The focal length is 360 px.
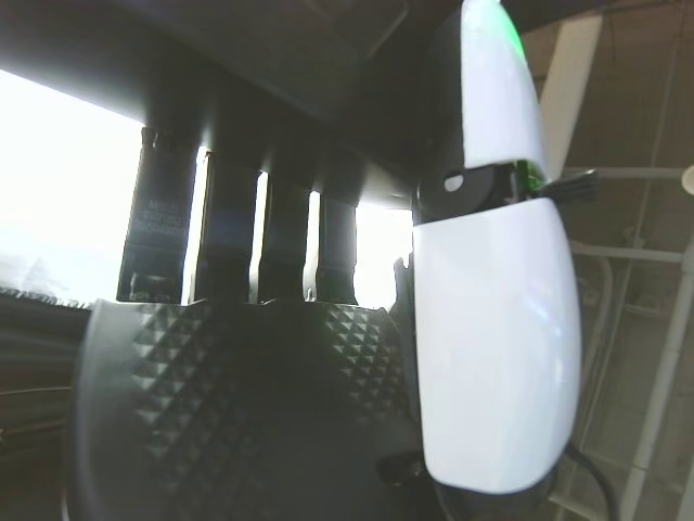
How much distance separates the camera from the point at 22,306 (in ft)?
1.03

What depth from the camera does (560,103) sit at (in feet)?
6.23

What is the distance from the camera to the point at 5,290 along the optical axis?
30.1 centimetres

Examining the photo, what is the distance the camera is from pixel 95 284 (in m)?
0.35

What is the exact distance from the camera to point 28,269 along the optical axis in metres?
0.31
